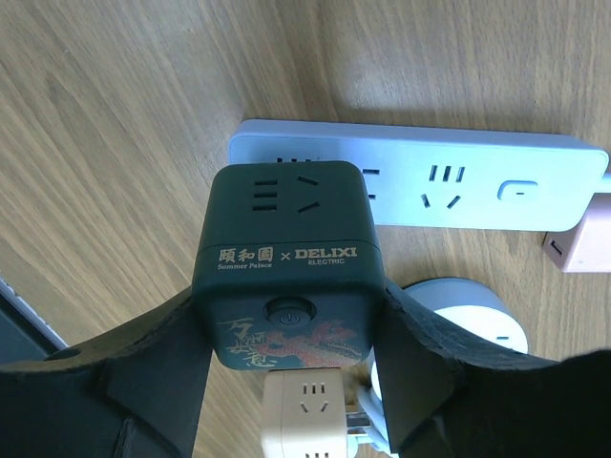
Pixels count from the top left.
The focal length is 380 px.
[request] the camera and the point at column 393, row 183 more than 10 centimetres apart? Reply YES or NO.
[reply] YES
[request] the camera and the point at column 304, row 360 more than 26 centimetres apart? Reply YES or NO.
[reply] NO
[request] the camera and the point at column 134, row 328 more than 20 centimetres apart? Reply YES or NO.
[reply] NO
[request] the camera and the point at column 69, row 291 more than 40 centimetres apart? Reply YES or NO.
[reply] NO
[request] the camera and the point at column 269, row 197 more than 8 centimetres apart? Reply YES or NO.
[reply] YES
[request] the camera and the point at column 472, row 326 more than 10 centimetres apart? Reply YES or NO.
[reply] YES
